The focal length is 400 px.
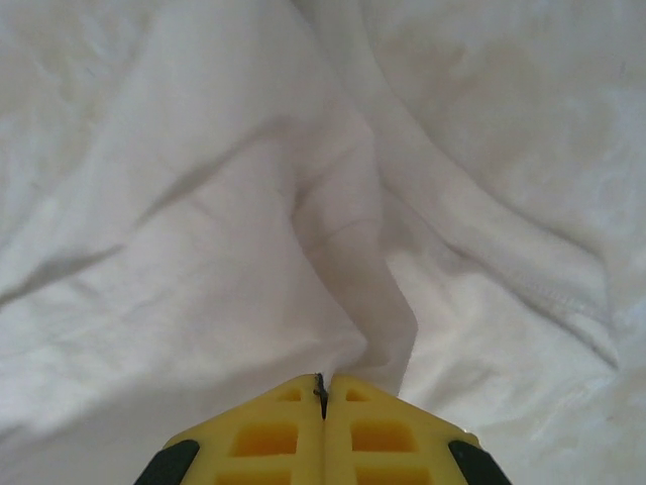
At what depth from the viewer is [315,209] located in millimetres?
164

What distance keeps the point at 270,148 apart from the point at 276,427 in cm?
11.8

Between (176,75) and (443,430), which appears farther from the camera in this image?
(176,75)

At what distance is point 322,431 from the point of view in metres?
0.066

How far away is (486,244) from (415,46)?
0.265 feet

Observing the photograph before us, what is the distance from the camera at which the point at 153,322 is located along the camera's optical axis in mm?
183

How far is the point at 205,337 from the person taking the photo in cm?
17.9

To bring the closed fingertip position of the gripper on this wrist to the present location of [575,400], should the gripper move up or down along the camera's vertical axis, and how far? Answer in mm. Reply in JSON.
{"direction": "down", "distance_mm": 23}

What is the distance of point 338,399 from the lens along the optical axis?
0.078 m

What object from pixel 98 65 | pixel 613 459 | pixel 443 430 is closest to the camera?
pixel 443 430

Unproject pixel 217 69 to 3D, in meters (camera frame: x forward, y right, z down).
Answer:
(0.163, -0.044, -0.073)

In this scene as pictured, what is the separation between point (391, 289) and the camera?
0.160m

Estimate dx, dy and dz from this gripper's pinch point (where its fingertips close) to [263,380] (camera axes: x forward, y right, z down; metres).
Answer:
(0.081, -0.027, 0.023)

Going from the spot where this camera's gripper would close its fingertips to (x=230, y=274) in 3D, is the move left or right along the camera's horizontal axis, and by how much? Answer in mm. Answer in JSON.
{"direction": "left", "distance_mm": 41}

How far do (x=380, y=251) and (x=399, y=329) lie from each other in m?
0.033

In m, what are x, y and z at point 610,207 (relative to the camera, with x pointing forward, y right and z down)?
(0.143, 0.104, -0.014)

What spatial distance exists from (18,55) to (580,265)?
265 millimetres

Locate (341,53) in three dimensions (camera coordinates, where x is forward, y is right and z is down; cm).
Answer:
(15.9, 0.7, -7.8)

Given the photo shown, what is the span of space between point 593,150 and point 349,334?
0.114m

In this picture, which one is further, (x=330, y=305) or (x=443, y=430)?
(x=330, y=305)

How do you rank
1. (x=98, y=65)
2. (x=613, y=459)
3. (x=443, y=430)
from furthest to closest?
1. (x=98, y=65)
2. (x=613, y=459)
3. (x=443, y=430)

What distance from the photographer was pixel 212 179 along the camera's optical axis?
0.553 ft

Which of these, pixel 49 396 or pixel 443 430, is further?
pixel 49 396

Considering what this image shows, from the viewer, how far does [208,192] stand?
0.169 metres

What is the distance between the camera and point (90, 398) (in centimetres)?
19.4

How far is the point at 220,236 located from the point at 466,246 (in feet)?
0.335

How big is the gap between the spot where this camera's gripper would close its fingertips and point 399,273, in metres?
0.076
